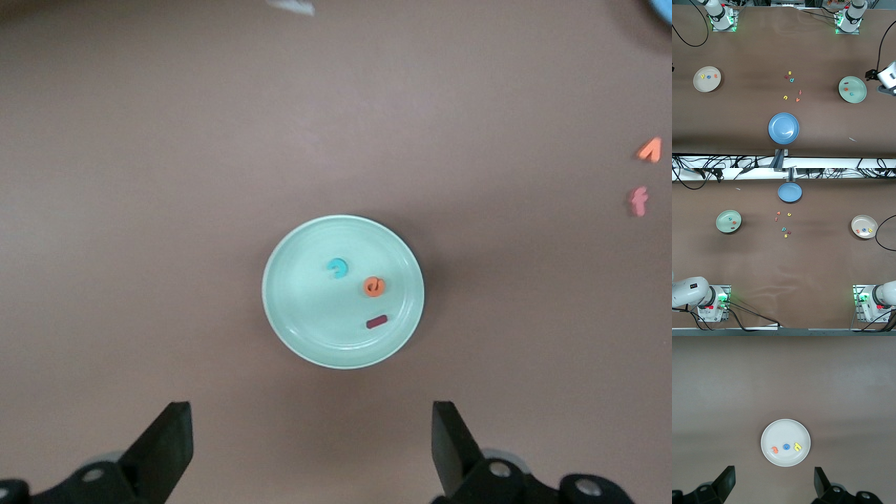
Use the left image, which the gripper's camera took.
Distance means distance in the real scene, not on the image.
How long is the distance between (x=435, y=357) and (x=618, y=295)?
241 millimetres

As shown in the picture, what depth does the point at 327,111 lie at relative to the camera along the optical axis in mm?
478

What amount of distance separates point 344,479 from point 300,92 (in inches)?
20.85

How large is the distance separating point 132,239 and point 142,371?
0.617 ft

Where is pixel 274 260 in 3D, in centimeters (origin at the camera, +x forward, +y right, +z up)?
(50.0, -7.9, -0.5)

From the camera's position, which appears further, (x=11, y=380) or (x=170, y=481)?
(x=11, y=380)

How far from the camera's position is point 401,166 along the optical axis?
1.595 ft

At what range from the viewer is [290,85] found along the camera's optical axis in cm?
47.4

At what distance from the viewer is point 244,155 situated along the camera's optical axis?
494mm

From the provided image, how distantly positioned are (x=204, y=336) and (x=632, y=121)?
587mm

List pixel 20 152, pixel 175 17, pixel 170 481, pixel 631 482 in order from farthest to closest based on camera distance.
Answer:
pixel 631 482, pixel 20 152, pixel 175 17, pixel 170 481

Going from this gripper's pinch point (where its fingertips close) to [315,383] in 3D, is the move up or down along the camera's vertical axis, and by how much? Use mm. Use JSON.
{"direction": "down", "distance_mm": 111}

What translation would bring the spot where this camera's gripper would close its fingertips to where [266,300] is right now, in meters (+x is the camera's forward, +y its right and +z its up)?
(0.339, -0.080, 0.008)

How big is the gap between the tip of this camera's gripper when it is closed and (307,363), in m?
0.40

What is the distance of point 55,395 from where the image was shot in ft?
1.92

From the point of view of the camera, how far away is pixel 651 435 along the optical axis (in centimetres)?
54.2

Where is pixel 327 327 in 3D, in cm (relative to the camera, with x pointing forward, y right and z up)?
(52.8, -1.4, -9.3)

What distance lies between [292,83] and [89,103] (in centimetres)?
25.2

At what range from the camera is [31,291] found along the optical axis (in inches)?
21.64

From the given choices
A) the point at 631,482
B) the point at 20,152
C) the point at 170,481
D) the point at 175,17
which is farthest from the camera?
the point at 631,482

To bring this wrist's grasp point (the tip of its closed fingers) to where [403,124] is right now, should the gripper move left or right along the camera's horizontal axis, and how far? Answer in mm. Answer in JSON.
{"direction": "right", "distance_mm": 86}

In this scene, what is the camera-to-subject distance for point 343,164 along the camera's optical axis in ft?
1.61

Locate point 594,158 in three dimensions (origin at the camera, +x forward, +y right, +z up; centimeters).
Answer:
(47.1, 29.7, 11.5)

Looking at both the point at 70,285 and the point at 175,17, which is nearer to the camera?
the point at 175,17

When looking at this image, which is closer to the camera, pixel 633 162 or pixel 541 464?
pixel 633 162

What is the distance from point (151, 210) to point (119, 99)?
137 mm

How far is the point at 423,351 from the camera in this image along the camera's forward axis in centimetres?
53.5
